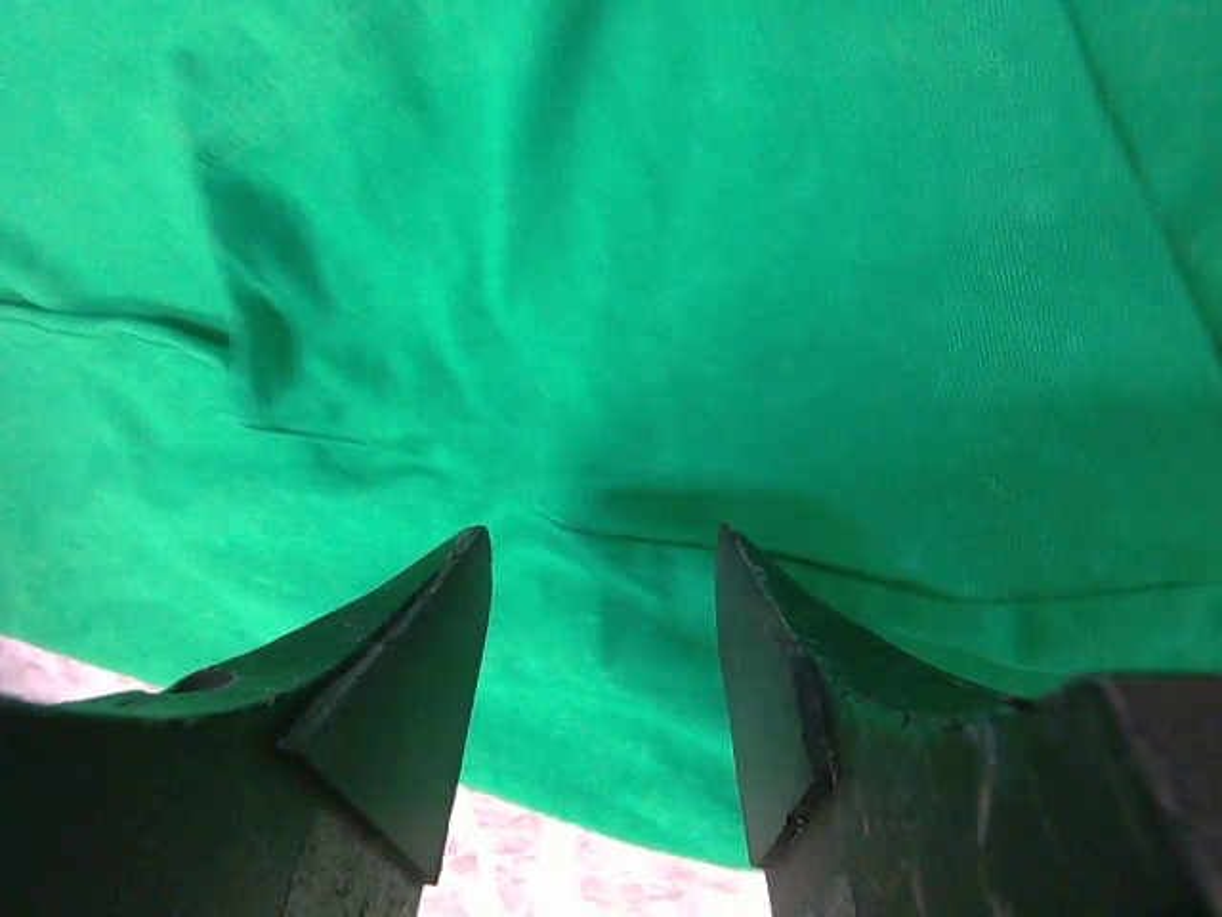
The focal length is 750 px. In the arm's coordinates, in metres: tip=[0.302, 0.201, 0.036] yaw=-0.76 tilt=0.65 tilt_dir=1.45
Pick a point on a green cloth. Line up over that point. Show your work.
Green cloth: pixel (596, 277)
Spot straight below the gripper: (637, 512)
Error right in the picture ≈ -0.008 m
Error up in the picture ≈ 0.050 m
Picture right, in the arm's axes = (cos(yaw), sin(yaw)) = (cos(-0.76), sin(-0.76)) = (0.725, -0.689)
Picture up, in the arm's axes = (-sin(yaw), cos(yaw)) = (0.689, 0.725)
Move = error right · picture right + error up · picture up = -0.008 · (0.725, -0.689) + 0.050 · (0.689, 0.725) = (0.029, 0.042) m
Target = tip + move = (0.302, 0.201) + (0.029, 0.042) = (0.331, 0.243) m
Distance to move = √(0.029² + 0.042²) = 0.051 m
Lined up before the move (within 0.02 m)? 0.051 ≥ 0.02, so no
